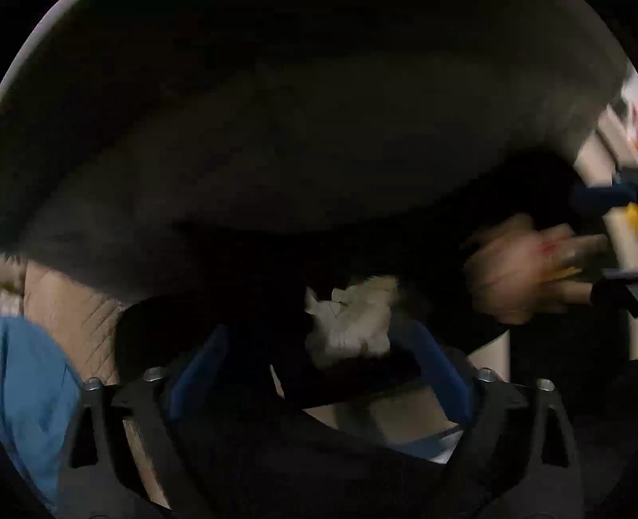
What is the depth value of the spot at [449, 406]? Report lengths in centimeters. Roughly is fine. 7 centimeters.
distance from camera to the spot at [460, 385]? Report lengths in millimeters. Approximately 63 millimeters.
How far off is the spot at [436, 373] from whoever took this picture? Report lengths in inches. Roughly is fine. Maybe 3 inches.
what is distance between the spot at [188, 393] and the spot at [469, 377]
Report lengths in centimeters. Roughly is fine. I'd say 10 centimeters.
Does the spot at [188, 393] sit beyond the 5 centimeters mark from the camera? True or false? True
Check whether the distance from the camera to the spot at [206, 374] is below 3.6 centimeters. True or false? False
